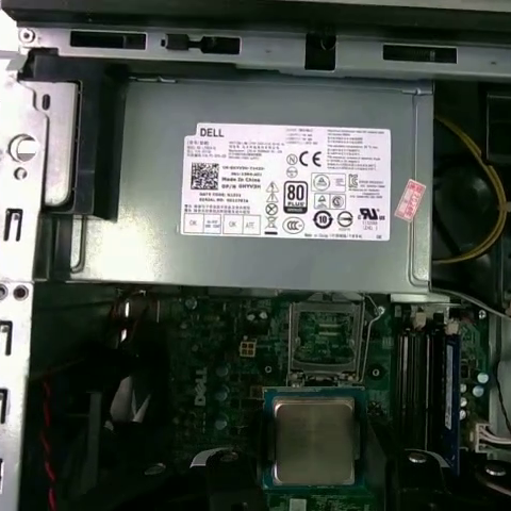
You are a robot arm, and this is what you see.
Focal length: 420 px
Q1. How long is the grey power supply at its longest point?
A1. 116 millimetres.

Q2. Edge to edge, how wide is the grey power supply?
A2. 78 millimetres.

Q3. Can you estimate how far the grey power supply @ (270, 181) is from the cpu @ (314, 439)?
A3. 96 millimetres.

Q4. Estimate the camera's range to the cpu.
A4. 152 millimetres.

Q5. Can you tell how far the grey power supply is from the camera?
A5. 157 millimetres.

